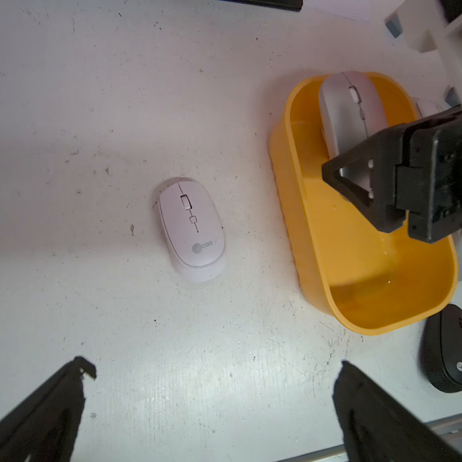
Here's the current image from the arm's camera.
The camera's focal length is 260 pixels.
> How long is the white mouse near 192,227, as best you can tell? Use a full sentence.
The longest visible dimension of the white mouse near 192,227 is 9.9 centimeters.
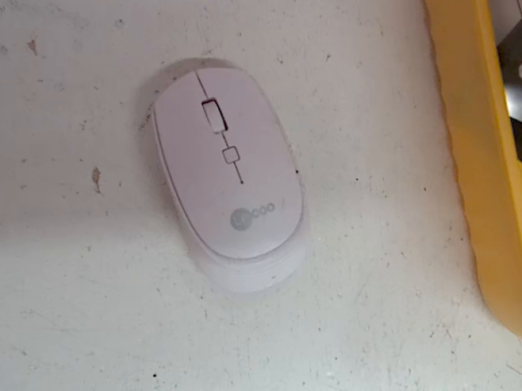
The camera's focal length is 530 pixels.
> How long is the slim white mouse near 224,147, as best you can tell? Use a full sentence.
The longest visible dimension of the slim white mouse near 224,147 is 9.9 centimeters.
